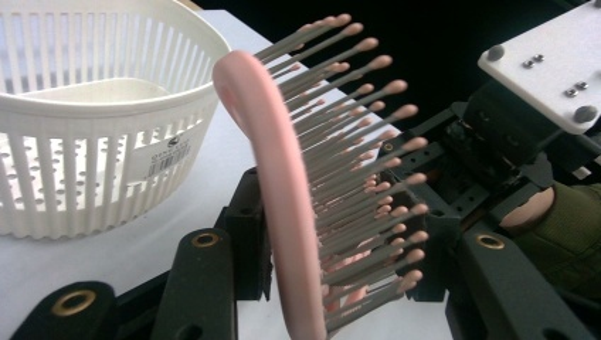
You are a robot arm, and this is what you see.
viewer distance to the point at (x=559, y=197): 24.5cm
viewer distance to the point at (x=186, y=54): 23.7cm
deeper of the point at (x=430, y=157) and the point at (x=465, y=251): the point at (x=430, y=157)
the point at (x=535, y=80) depth from viewpoint: 13.4cm
